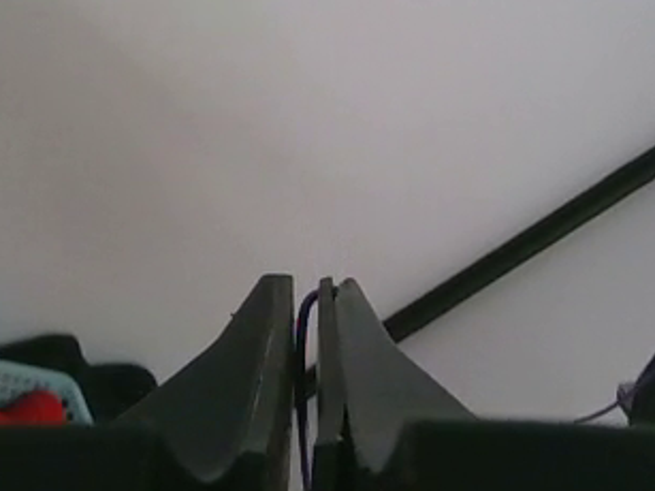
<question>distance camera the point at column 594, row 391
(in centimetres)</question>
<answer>104.0</answer>
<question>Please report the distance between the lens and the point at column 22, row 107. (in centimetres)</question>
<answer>54.7</answer>
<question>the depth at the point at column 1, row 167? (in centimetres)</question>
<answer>58.2</answer>
